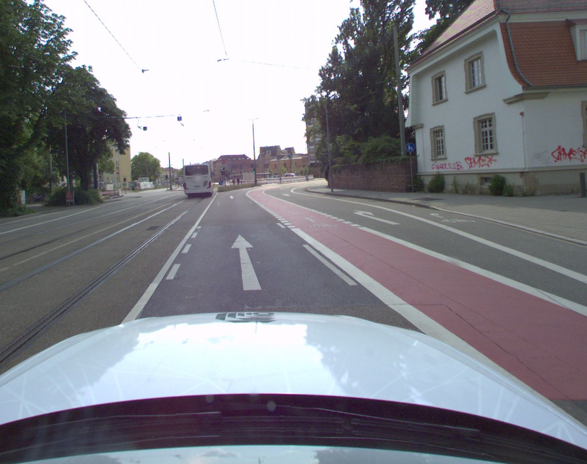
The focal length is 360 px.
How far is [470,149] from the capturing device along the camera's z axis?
779 inches

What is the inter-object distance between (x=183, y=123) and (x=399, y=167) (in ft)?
49.3

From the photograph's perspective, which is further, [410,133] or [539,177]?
[410,133]

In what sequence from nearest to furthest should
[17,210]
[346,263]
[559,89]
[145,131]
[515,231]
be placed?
[346,263] < [515,231] < [559,89] < [17,210] < [145,131]

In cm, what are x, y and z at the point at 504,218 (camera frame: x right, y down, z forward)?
(600, -50, 1156)

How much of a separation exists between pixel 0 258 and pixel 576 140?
21144 millimetres

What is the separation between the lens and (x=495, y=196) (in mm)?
17126

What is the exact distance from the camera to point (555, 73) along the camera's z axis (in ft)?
52.6

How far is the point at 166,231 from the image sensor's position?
11.0 metres

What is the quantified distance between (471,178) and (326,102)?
53.3 feet

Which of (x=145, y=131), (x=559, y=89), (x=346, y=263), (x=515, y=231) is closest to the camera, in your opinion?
(x=346, y=263)

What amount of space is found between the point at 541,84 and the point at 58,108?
2440 cm

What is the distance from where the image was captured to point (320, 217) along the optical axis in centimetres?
1311

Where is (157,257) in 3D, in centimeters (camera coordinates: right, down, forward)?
(-279, 51, 706)

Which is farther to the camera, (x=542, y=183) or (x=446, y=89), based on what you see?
(x=446, y=89)

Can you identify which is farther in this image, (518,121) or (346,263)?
(518,121)

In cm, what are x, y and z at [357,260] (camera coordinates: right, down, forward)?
(105, 46, 667)

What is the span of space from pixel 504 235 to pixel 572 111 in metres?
11.4

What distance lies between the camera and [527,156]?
16.4m

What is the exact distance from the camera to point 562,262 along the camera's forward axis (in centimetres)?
650

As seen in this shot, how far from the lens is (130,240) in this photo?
9.50 metres

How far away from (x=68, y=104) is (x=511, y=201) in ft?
82.0

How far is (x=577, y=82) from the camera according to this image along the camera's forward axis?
1560cm
